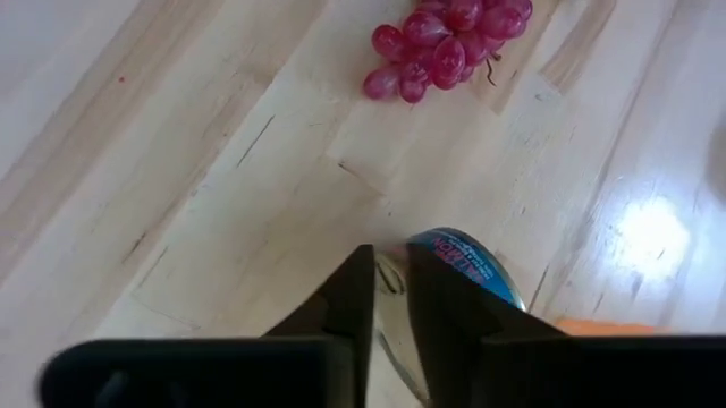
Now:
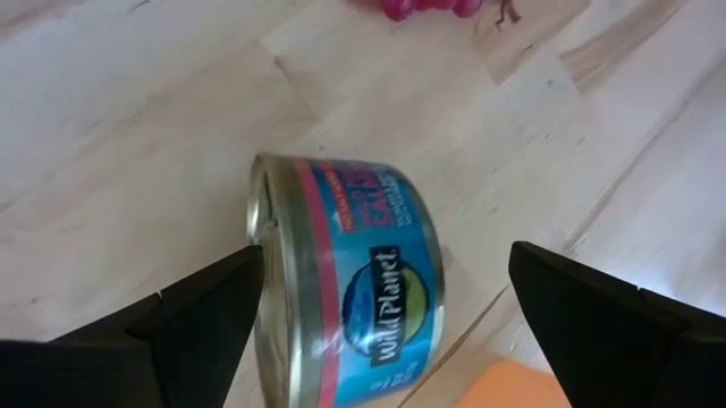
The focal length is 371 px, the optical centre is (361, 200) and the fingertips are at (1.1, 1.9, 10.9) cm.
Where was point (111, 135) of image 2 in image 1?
[253, 258]
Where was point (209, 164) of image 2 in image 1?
[320, 257]
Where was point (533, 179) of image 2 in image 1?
[545, 176]
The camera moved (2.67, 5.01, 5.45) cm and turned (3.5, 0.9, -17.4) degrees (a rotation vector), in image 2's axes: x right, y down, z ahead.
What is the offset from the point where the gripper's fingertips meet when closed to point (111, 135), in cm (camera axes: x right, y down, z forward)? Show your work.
Match in image 1: (253, 258)
Lens distortion: small
Corrected for the turn = (253, 258) rotated by (-3.5, -0.9, 17.4) degrees = (230, 245)
Shift in x = 230 - 111 = 119 px
Pixels from centre = 230 - 361 = -131 px
Depth = (focal length · move right - pixels from centre · move ahead) / shift = (371 · 2.67 - (-131) · 5.45) / 119 = (990.57 - (-713.95)) / 119 = 1704.52 / 119 = 14.3 cm
Right of the camera = (x - centre x) · depth / focal length = (111 - 361) · 14.3 / 371 = -9.6 cm
Down from the camera = (y - centre y) · depth / focal length = (135 - 200) · 14.3 / 371 = -2.5 cm
From the fingertips = (right, down, depth) - fingertips = (-9.6, -2.5, 14.3) - (1.1, 1.9, 10.9) = (-10.7, -4.4, 3.4) cm
If I closed now, would that point be between the fingertips? no
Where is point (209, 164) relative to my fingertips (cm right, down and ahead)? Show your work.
Match in image 1: (320, 257)
Lens distortion: small
Corrected for the turn = (320, 257) rotated by (-3.5, -0.9, 17.4) degrees = (295, 264)
Shift in y = 264 - 164 = 100 px
Pixels from centre = 264 - 200 = 64 px
Depth = (focal length · move down - pixels from centre · move ahead) / shift = (371 · 5.01 - 64 · 5.45) / 100 = (1858.71 - 348.8) / 100 = 1509.91 / 100 = 15.1 cm
Right of the camera = (x - centre x) · depth / focal length = (209 - 361) · 15.1 / 371 = -6.2 cm
Down from the camera = (y - centre y) · depth / focal length = (164 - 200) · 15.1 / 371 = -1.5 cm
From the fingertips = (right, down, depth) - fingertips = (-6.2, -1.5, 15.1) - (1.1, 1.9, 10.9) = (-7.3, -3.4, 4.2) cm
If I closed now, would that point be between the fingertips? no
